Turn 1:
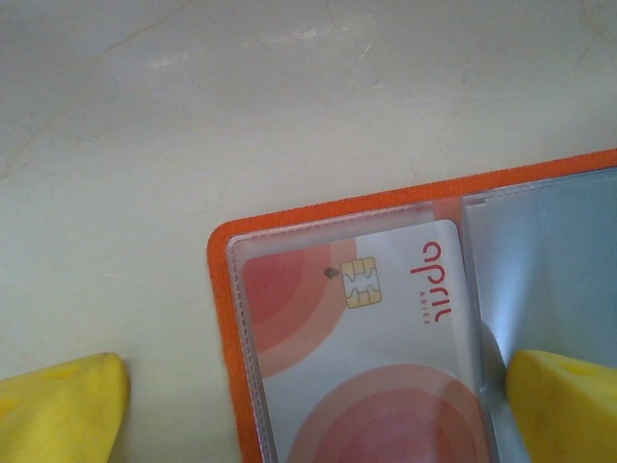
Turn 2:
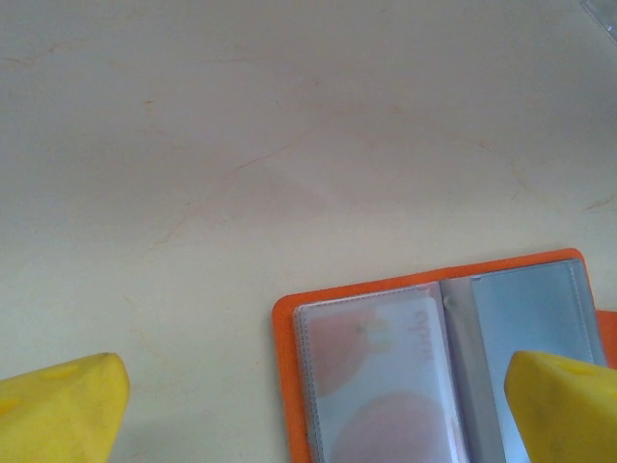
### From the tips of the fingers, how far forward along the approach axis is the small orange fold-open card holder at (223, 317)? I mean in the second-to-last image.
0.8 centimetres

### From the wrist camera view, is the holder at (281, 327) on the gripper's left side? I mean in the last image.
Yes

